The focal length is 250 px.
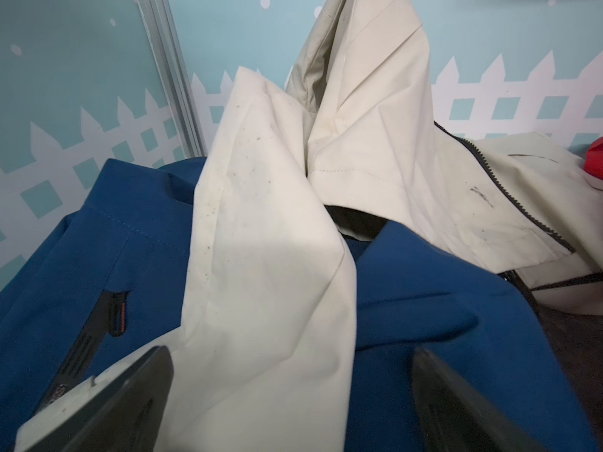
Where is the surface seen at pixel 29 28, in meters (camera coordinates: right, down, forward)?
(-0.273, -0.185, 0.235)

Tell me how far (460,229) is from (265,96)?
7.60 inches

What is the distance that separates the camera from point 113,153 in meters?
0.334

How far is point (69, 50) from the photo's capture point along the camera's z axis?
0.887ft

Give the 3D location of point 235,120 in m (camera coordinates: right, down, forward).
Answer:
(-0.039, -0.059, 0.147)

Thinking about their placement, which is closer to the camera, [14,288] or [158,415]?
[158,415]

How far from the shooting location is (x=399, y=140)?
0.572 feet

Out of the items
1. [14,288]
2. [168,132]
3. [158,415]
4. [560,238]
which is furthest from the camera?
[168,132]

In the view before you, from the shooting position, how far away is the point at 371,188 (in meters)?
0.150

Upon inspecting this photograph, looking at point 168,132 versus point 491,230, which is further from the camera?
point 168,132

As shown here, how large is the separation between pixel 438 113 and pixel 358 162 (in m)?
0.340

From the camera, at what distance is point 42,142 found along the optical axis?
25.4 centimetres

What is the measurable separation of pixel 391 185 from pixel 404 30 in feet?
0.385

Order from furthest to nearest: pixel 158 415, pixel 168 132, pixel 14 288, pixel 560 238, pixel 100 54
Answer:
pixel 168 132
pixel 100 54
pixel 560 238
pixel 14 288
pixel 158 415

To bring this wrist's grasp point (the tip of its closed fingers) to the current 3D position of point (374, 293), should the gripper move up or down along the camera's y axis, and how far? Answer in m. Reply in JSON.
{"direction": "up", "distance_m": 0.019}

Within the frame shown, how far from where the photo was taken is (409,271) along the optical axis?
0.403 ft

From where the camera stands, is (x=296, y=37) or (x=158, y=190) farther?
(x=296, y=37)

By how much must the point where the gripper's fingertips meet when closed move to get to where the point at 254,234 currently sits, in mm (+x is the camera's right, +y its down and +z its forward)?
(-19, -44, 28)

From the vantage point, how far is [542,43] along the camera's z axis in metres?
0.348

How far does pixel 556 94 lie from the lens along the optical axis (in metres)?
0.377

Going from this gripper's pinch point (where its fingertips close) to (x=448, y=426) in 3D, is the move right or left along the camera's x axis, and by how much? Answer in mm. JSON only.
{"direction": "right", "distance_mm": 48}

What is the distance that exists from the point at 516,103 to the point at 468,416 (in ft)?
1.561

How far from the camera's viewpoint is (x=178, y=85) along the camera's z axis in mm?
414

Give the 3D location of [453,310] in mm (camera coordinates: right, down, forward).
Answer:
(62, 32, 107)

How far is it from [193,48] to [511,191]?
0.482 m

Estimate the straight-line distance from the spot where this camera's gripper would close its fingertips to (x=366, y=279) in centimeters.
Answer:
5.1

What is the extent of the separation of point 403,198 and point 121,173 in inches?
6.83
